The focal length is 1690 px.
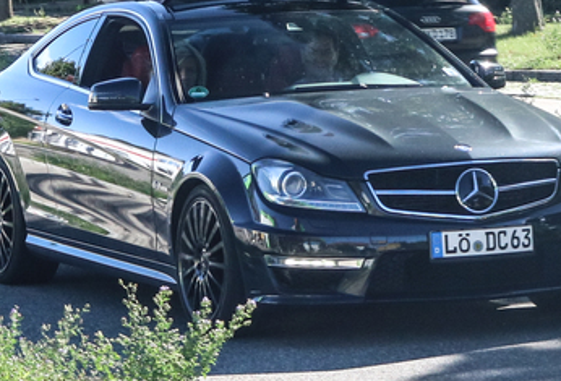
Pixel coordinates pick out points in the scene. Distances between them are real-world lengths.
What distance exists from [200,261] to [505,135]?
4.95 feet

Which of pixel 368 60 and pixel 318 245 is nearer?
pixel 318 245

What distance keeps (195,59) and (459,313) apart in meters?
1.81

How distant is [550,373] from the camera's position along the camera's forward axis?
686 centimetres

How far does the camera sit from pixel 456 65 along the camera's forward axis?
9041 millimetres

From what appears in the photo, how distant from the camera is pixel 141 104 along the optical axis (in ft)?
27.1

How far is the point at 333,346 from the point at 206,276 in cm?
67

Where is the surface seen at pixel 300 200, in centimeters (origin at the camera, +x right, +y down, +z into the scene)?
(9, 4, 731)

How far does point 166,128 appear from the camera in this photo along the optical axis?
811 cm

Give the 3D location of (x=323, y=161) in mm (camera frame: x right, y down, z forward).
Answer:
(186, -126, 7311)

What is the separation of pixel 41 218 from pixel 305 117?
2.12 meters

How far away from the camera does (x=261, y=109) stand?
7952 mm

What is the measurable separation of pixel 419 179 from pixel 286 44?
1472mm

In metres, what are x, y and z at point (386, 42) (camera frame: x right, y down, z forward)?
(0.56, -0.77, 8.88)

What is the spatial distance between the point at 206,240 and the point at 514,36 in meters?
20.1

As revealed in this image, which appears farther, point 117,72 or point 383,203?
point 117,72

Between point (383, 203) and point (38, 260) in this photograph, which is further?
point (38, 260)

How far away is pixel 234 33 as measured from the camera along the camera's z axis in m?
8.51

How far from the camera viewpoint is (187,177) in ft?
25.6

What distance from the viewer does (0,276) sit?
9673 mm

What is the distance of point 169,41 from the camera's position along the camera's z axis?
8.48m
